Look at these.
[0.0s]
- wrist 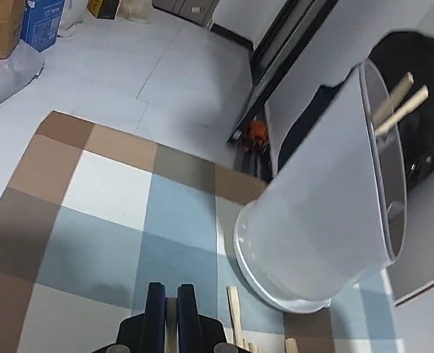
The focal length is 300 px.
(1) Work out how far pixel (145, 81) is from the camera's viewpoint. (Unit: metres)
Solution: Approximately 1.193 m.
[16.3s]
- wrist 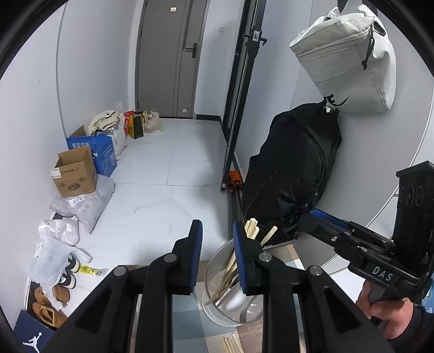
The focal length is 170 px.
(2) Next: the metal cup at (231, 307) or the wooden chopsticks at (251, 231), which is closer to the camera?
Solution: The wooden chopsticks, I think.
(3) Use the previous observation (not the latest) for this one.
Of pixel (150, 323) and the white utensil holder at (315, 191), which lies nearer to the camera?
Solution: Going with pixel (150, 323).
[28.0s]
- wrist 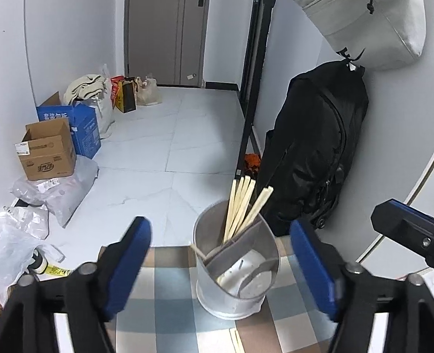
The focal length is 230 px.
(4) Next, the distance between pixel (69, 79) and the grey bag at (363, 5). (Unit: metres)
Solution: Around 1.652 m.
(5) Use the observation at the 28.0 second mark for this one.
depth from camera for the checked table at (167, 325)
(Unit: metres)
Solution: Somewhere near 0.306 m.
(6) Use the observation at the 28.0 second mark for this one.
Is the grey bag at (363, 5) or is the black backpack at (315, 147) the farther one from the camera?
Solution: It would be the black backpack.
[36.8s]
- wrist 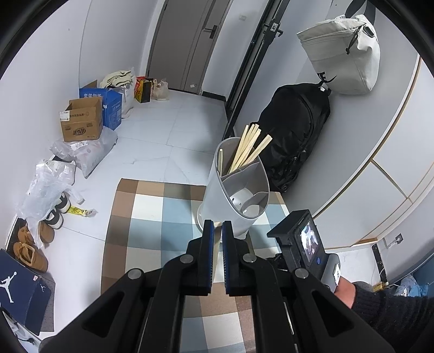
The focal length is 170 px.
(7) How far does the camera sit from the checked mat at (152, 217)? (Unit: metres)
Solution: Roughly 0.314 m.
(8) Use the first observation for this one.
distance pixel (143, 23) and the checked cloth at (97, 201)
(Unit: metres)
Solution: Approximately 1.819 m.
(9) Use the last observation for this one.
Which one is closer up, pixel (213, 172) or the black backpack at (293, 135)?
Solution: Pixel (213, 172), by the look of it.
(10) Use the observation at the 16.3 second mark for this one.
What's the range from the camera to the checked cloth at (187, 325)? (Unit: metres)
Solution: It's 0.231 m away.
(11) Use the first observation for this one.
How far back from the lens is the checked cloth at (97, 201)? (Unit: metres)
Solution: That's 0.210 m.
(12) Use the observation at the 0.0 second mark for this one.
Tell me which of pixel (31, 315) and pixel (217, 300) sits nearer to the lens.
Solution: The closer one is pixel (31, 315).
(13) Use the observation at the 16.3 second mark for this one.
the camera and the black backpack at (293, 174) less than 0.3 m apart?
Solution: no
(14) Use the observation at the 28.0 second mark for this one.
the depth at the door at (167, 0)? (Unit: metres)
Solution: 1.731 m.
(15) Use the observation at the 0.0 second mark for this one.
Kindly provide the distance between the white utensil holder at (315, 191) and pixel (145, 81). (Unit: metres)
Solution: Roughly 1.154 m in a straight line.
